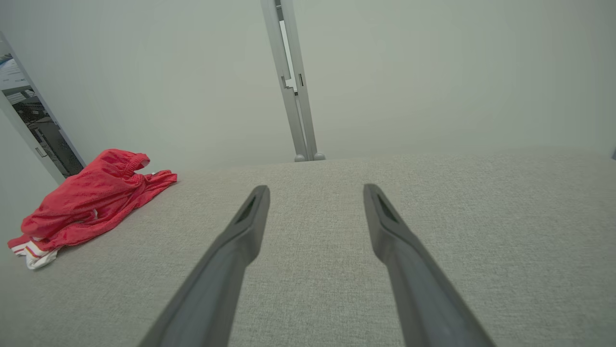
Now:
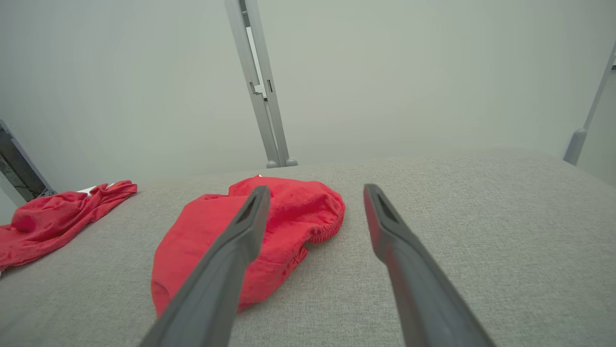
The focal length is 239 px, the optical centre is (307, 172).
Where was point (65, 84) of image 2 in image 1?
[108, 79]
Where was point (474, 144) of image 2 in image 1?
[513, 141]
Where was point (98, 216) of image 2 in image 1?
[142, 202]
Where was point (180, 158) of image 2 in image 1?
[212, 150]
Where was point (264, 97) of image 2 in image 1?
[295, 91]
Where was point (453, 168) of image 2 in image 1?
[495, 165]
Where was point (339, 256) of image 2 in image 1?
hidden
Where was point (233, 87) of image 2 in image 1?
[265, 82]
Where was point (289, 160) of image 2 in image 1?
[317, 154]
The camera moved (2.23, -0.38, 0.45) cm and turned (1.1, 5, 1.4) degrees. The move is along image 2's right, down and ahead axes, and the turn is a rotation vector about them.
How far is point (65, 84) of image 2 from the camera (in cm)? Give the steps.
Same point in image 1: (108, 79)
Lens distortion: too large to triangulate
Depth: about 73.6 cm
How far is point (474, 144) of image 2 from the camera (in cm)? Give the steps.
Same point in image 1: (513, 141)
Lens distortion: small
With the camera's turn undone = (513, 141) rotated by (-1.1, -5, -1.4) degrees = (478, 143)
Shift in x = 478 - 474 = 4 px, too small to triangulate
Depth: about 72.9 cm
